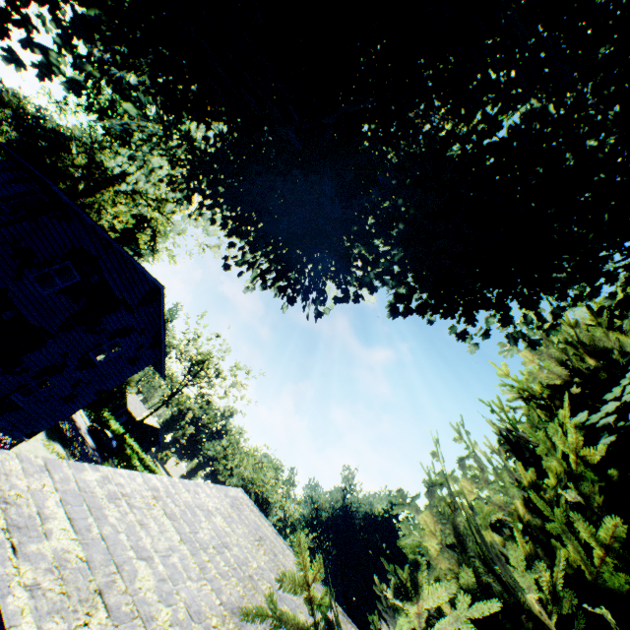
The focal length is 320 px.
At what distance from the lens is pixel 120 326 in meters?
17.3

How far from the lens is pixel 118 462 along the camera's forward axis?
41.7m

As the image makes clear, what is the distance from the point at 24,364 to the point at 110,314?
4115 mm

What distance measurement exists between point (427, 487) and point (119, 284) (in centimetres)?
1658

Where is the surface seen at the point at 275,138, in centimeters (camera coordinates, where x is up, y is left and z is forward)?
(583, 132, 1039)

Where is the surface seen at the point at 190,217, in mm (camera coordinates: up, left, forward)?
(3498, 4447, 11250)

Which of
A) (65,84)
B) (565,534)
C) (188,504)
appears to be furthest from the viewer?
(65,84)

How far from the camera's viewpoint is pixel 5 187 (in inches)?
592

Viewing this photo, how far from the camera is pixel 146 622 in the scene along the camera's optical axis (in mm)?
3201

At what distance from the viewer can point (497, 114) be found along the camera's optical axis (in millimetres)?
6723

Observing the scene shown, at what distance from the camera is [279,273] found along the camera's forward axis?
688 cm

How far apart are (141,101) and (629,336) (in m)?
14.8

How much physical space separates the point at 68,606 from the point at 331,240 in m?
6.30

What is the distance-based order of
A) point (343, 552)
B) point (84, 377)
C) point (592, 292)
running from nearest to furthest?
point (592, 292) → point (84, 377) → point (343, 552)

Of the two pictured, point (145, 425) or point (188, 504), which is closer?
point (188, 504)

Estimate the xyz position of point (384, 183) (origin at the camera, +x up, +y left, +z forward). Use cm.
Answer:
(225, -119, 539)

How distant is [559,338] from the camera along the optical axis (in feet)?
25.3

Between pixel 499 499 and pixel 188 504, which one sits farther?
pixel 499 499

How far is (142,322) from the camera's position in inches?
714

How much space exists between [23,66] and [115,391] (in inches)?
1175

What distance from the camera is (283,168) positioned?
10.8 metres

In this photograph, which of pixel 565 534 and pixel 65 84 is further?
pixel 65 84

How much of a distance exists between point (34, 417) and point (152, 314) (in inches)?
296
